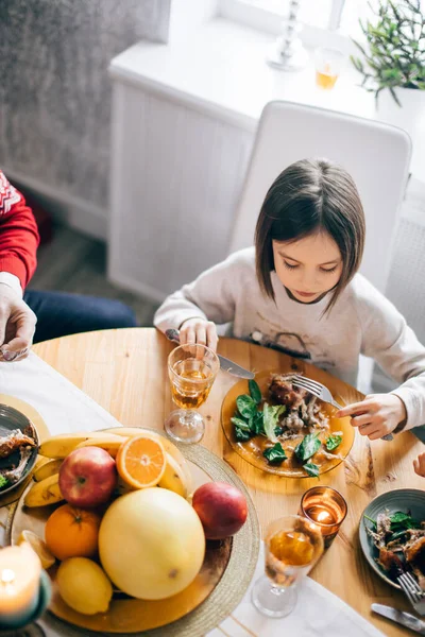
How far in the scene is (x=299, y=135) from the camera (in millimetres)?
1499

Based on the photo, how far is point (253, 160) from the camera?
5.14 feet

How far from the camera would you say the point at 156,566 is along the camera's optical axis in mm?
781

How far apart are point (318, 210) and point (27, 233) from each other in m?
0.73

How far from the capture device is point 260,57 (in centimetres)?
200

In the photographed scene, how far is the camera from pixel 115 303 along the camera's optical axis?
5.66 feet

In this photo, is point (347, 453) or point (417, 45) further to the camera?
point (417, 45)

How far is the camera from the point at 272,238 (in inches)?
49.4

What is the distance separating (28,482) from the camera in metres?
1.00

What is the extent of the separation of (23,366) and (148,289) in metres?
1.27

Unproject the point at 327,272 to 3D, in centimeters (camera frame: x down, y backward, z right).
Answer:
(-9, -123, 24)

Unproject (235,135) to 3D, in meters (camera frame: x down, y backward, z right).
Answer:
(-0.56, -1.84, 0.07)

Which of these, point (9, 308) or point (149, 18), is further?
point (149, 18)

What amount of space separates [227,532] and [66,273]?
1.87 metres

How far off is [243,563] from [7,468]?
16.5 inches

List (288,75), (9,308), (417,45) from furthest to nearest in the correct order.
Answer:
(288,75) → (417,45) → (9,308)

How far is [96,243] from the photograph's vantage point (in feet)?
8.93

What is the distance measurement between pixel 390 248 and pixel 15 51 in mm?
1620

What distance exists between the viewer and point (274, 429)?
3.83ft

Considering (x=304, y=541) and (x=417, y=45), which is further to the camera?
(x=417, y=45)

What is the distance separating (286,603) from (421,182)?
119 centimetres

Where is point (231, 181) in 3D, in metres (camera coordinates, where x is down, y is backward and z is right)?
(-0.45, -1.95, 0.06)

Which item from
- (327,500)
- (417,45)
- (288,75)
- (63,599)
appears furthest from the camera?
(288,75)
